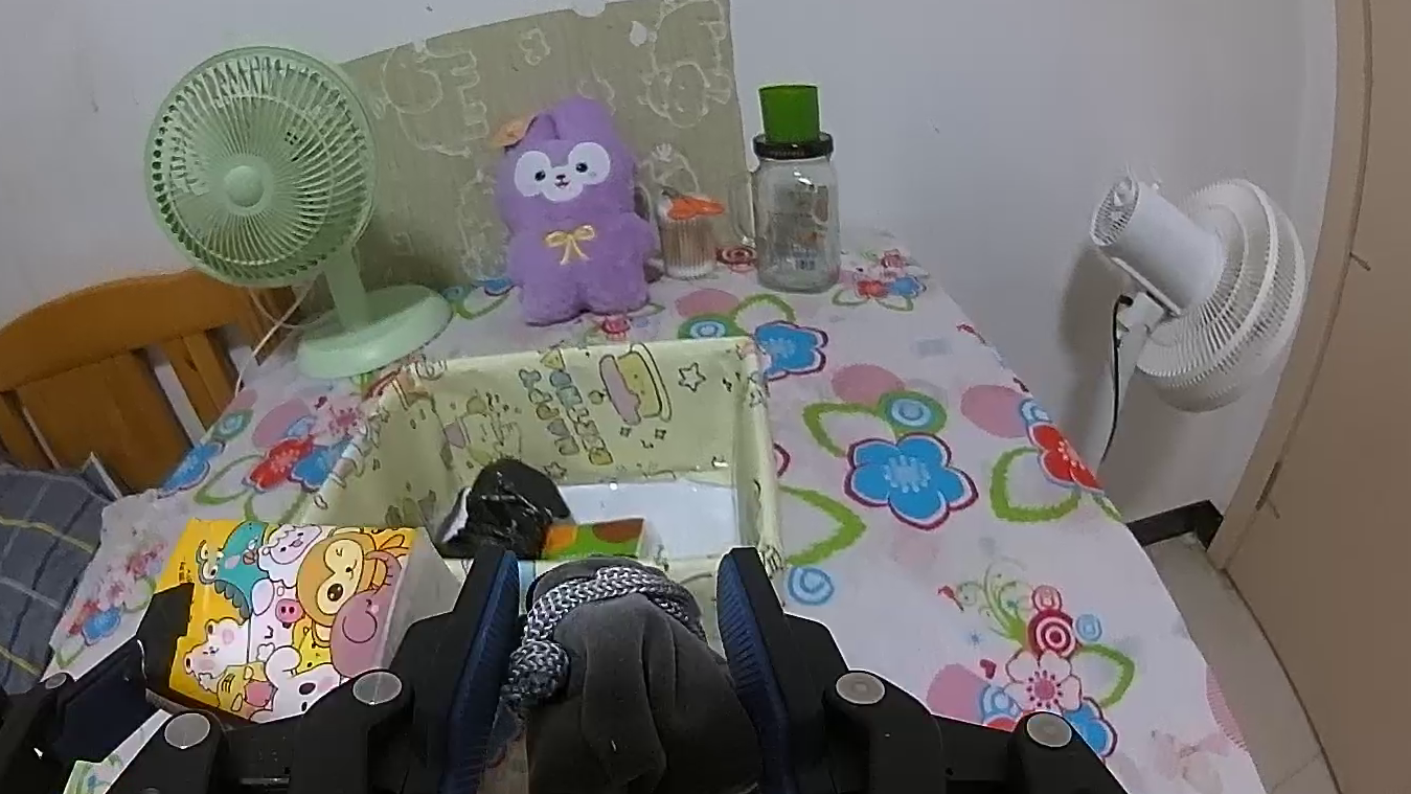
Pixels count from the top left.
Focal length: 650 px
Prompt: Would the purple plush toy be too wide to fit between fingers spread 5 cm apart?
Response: yep

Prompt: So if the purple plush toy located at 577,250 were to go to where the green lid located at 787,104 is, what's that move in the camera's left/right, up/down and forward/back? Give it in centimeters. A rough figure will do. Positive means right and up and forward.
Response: (18, 11, -8)

